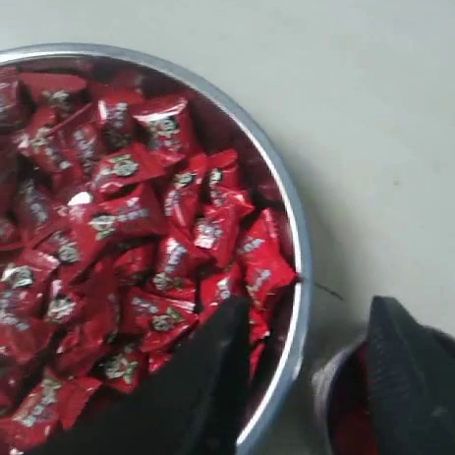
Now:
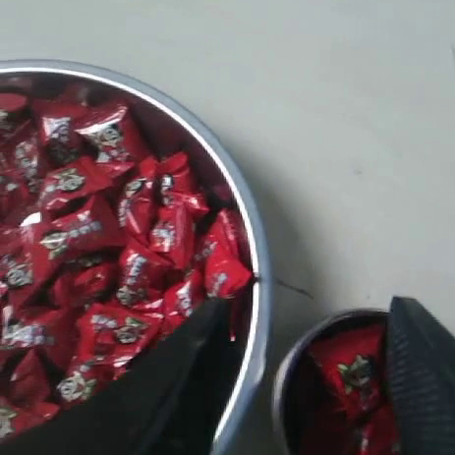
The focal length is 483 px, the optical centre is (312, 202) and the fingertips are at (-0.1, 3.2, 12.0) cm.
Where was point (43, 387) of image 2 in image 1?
[87, 362]
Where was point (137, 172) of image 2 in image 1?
[187, 164]
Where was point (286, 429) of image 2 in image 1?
[329, 429]
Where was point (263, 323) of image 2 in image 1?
[303, 322]
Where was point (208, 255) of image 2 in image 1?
[251, 251]
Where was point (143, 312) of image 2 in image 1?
[178, 299]
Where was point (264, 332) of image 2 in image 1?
[303, 331]
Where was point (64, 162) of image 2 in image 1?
[116, 146]
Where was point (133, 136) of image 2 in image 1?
[187, 129]
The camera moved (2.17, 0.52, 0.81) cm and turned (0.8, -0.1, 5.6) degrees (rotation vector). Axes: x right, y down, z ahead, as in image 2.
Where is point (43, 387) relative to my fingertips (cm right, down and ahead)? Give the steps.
Match in image 1: (87, 362)
Lens distortion: small
With the camera's turn undone = (87, 362) rotated by (-0.8, 0.1, -5.6) degrees = (104, 391)
Parallax in x = 104 − 43 = 61 px
Pixels from centre = 104 − 312 = -208 px
Depth = (focal length × move right − pixels from centre × move ahead) / parallax = (483 × 2.17 − (-208) × 0.81) / 61 = (1048.11 − (-168.48)) / 61 = 1216.59 / 61 = 19.9 cm
Right of the camera ≈ -10.9 cm
Down from the camera ≈ 7.6 cm
From the fingertips = (right, down, depth) − fingertips = (-10.9, 7.6, 19.9) − (-0.1, 3.2, 12.0) = (-10.8, 4.4, 7.9) cm
Between the fingers? no
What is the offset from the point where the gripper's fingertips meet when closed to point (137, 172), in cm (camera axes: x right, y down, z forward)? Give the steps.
Match in image 1: (187, 164)
Lens distortion: small
With the camera's turn undone = (187, 164) rotated by (-0.8, 0.1, -5.6) degrees = (185, 183)
Parallax in x = 185 − 137 = 48 px
Pixels from centre = 185 − 312 = -127 px
Depth = (focal length × move right − pixels from centre × move ahead) / parallax = (483 × 2.17 − (-127) × 0.81) / 48 = (1048.11 − (-102.87)) / 48 = 1150.98 / 48 = 24.0 cm
Right of the camera = (x − centre x) × depth / focal length = (137 − 312) × 24.0 / 483 = -8.7 cm
Down from the camera = (y − centre y) × depth / focal length = (172 − 202) × 24.0 / 483 = -1.5 cm
From the fingertips = (right, down, depth) − fingertips = (-8.7, -1.5, 24.0) − (-0.1, 3.2, 12.0) = (-8.6, -4.7, 12.0) cm
Between the fingers? no
